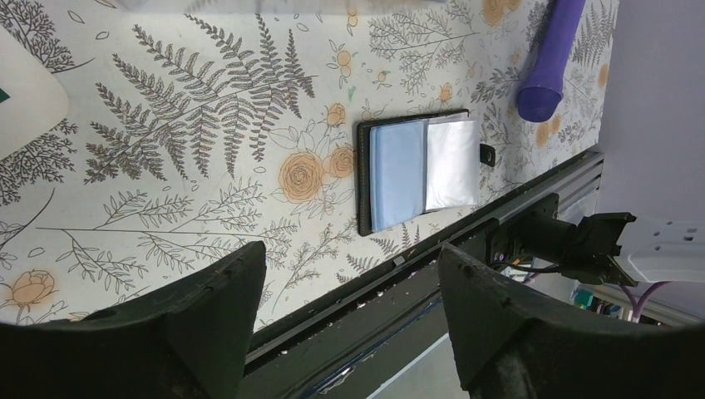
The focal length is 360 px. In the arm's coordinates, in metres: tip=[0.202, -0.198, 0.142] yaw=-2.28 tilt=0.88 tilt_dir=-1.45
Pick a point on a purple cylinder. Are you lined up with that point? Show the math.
Purple cylinder: at (539, 96)
Where the gripper would land if lowered straight down: (230, 191)
Offset right in the image ≈ 0.371 m
Offset up in the image ≈ 0.072 m
Image right, in the arm's axes = (cos(yaw), sin(yaw)) = (cos(-2.28), sin(-2.28)) = (-0.651, -0.759)
Image up, in the arm's axes = (-sin(yaw), cos(yaw)) = (0.759, -0.651)
Move = offset right · image right + offset up · image up = 0.371 · (-0.651, -0.759) + 0.072 · (0.759, -0.651) = (-0.187, -0.328) m
Target = tip + move = (0.202, -0.198) + (-0.187, -0.328) = (0.015, -0.526) m
Distance to move = √((-0.187)² + (-0.328)²) = 0.378 m
Lined up (within 0.02 m)? 0.378 ≥ 0.02, so no
